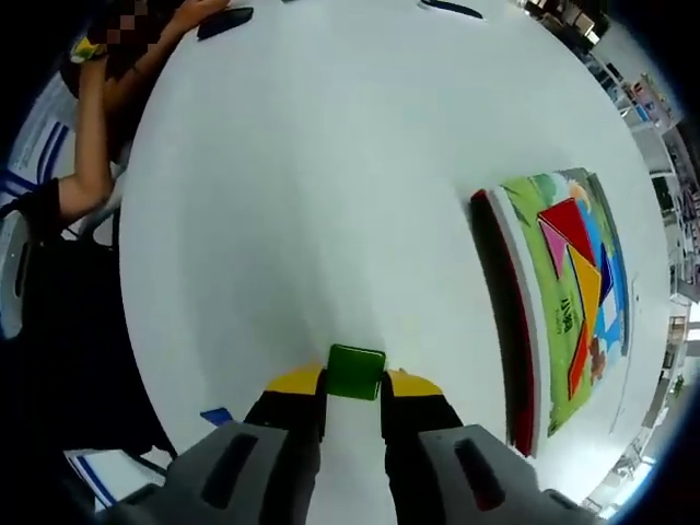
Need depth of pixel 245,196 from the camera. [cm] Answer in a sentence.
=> The camera sees pixel 245,196 at a depth of 13 cm.
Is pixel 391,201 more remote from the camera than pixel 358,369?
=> Yes
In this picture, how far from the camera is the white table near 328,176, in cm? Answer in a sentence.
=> The z-distance from the camera to the white table near 328,176 is 14 cm.
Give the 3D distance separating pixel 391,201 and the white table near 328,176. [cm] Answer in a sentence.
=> As the crow flies, pixel 391,201 to the white table near 328,176 is 4 cm.
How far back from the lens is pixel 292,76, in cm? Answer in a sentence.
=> Pixel 292,76 lies at roughly 15 cm from the camera.
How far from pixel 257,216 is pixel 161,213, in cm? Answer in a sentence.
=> A string stretched from pixel 161,213 to pixel 257,216 would measure 9 cm.
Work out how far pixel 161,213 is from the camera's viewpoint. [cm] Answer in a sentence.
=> The camera's distance to pixel 161,213 comes out to 13 cm.
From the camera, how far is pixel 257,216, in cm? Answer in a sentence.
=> The scene depth at pixel 257,216 is 13 cm.
